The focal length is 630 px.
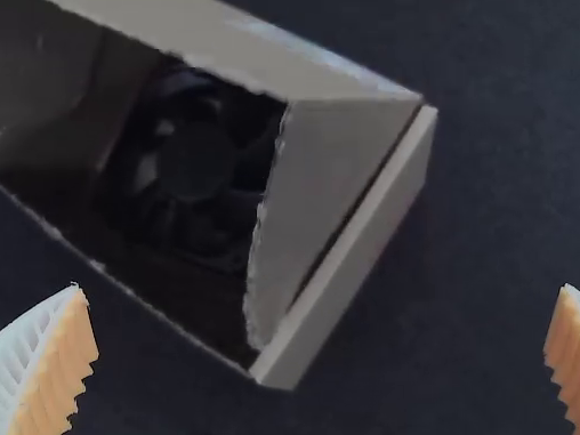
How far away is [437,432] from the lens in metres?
0.29

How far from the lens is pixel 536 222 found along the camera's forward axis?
1.040 ft

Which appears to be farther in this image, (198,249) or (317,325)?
(198,249)

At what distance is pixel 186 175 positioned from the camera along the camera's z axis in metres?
0.32

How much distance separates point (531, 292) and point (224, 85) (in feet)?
0.66

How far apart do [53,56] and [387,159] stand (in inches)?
6.45

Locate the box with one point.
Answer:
[328, 195]

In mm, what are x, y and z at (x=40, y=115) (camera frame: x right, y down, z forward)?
(-125, -50, 289)

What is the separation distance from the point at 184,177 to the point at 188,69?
6.4 cm

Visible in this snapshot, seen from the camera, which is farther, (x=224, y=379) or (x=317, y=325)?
(x=224, y=379)

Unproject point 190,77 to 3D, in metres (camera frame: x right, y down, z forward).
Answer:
(-0.056, -0.078, 0.339)

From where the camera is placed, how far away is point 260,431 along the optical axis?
30.4 centimetres

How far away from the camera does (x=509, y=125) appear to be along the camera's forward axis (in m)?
0.34

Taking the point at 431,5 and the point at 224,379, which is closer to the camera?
the point at 224,379

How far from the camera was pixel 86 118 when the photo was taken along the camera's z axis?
13.01 inches

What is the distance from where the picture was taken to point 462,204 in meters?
0.33

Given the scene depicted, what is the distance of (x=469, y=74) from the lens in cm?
35.0

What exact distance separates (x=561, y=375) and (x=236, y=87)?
25.6 centimetres

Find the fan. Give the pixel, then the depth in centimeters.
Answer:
(196, 178), 32.1 centimeters
